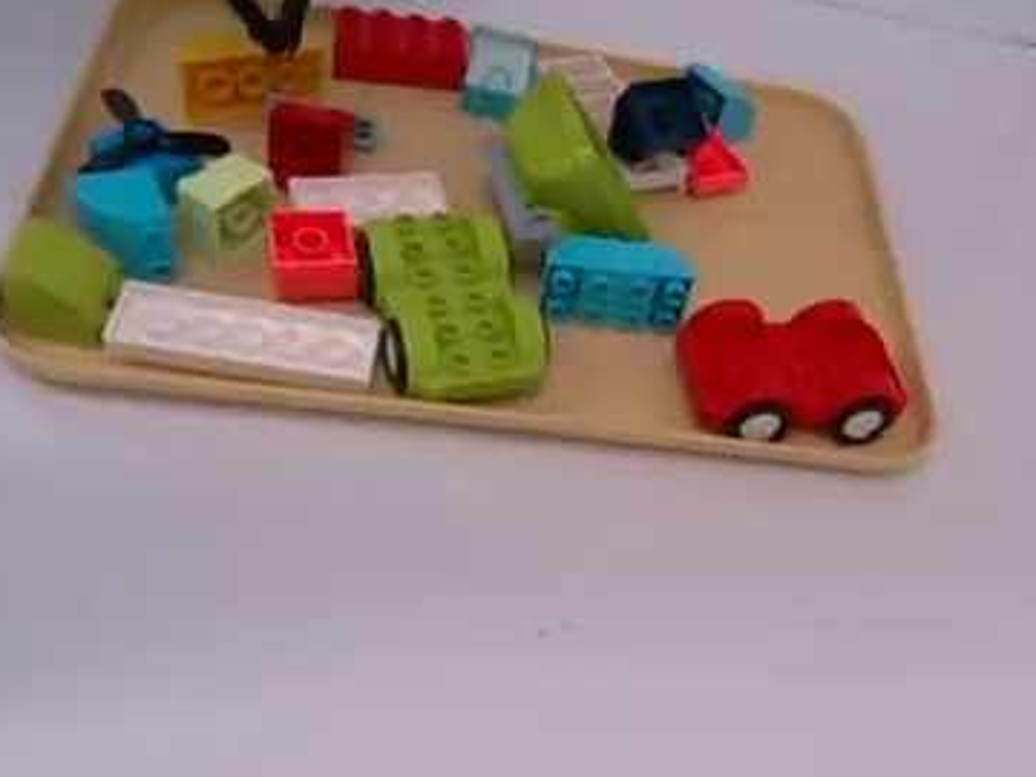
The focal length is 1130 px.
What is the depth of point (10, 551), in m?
0.370
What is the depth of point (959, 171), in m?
0.646
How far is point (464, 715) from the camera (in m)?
0.375
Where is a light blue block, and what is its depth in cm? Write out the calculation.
Pixel: (723, 102)
Edge pixels: (688, 68), (751, 131)
Span in the image = √((751 - 688)² + (131 - 68)²) = 89 px
True span ≈ 4.6 cm
Distance from the camera = focal length × true span / span in the image = 1130 × 4.6 / 89 = 58.4 cm
